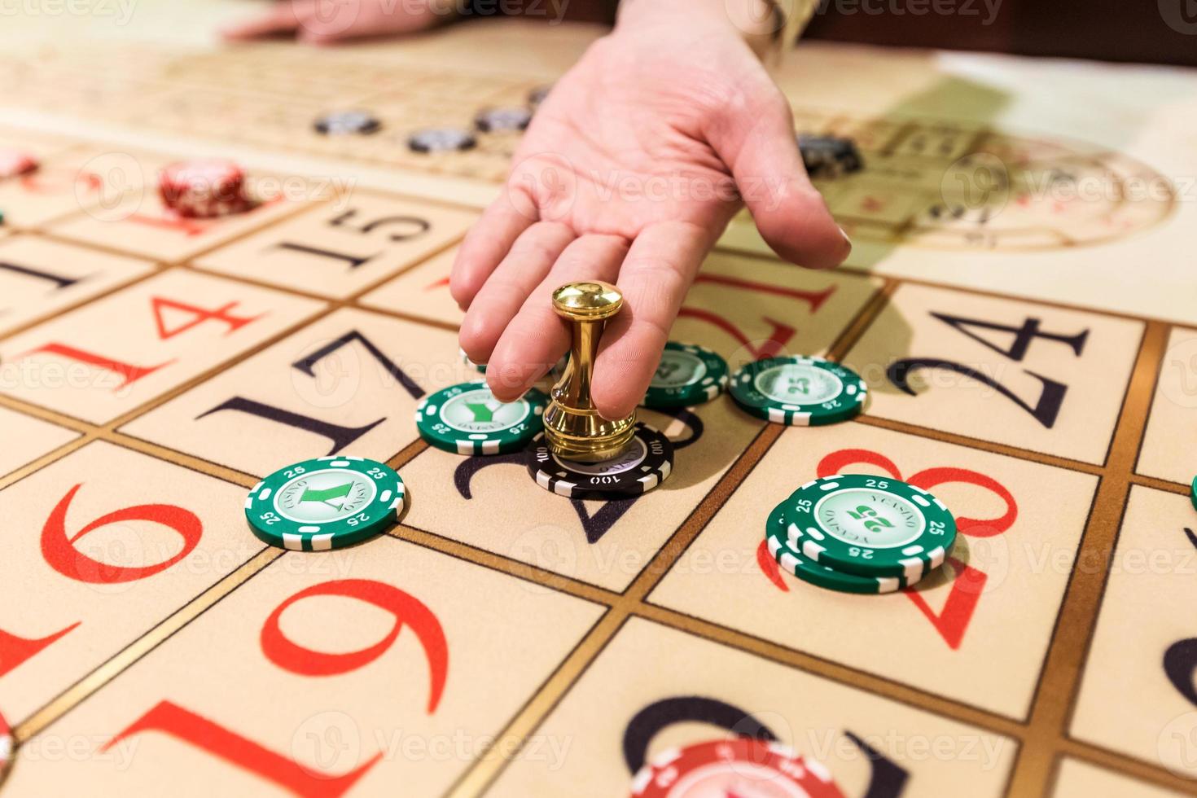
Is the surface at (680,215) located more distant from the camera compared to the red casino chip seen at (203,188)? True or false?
False.
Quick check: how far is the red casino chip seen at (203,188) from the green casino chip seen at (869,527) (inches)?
I'd say 14 inches.
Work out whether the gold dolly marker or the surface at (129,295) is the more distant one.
The surface at (129,295) is farther.
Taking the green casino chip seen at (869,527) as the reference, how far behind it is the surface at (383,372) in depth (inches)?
Something like 4 inches.
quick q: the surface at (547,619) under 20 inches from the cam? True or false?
True.
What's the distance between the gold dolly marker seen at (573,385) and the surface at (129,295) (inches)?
Close to 9 inches.
